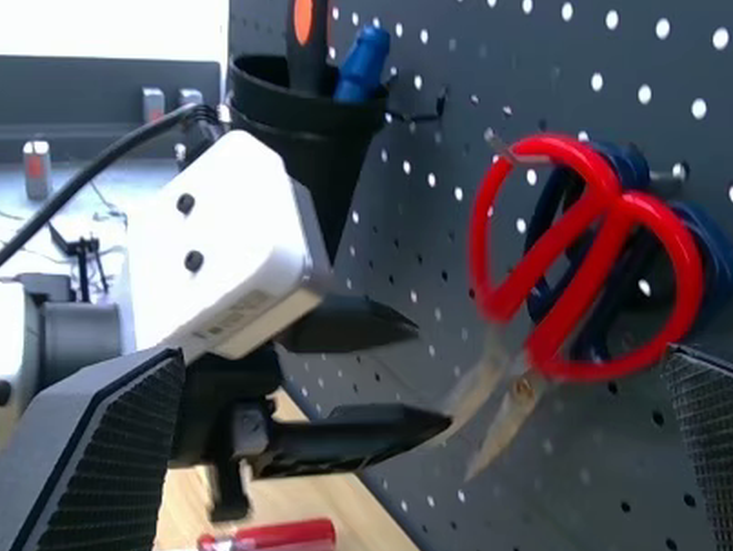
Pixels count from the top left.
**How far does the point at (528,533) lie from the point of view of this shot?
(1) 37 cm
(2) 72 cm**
1

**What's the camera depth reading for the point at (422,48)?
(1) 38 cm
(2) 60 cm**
1

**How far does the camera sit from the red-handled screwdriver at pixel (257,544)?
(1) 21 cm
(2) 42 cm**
2

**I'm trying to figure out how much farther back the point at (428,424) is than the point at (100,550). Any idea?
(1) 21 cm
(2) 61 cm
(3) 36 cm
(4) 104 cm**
1

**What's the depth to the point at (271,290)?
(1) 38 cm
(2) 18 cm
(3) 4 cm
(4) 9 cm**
2

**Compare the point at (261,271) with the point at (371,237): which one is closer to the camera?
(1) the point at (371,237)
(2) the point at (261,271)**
2

